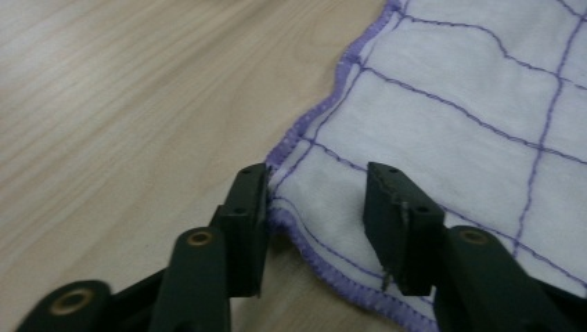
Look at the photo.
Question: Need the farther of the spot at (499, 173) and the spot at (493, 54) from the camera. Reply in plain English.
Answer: My answer is the spot at (493, 54).

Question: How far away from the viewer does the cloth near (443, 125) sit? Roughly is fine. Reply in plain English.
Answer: Depth: 128 millimeters.

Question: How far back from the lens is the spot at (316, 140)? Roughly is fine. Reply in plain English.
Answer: Estimated at 124 millimeters.

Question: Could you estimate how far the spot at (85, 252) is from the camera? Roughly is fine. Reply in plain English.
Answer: 106 millimeters.

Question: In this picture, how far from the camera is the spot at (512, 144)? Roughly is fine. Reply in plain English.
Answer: Looks like 125 millimeters.

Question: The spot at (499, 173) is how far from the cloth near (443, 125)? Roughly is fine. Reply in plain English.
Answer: That's roughly 29 millimeters.

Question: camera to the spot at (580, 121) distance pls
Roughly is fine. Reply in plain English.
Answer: About 130 millimeters.

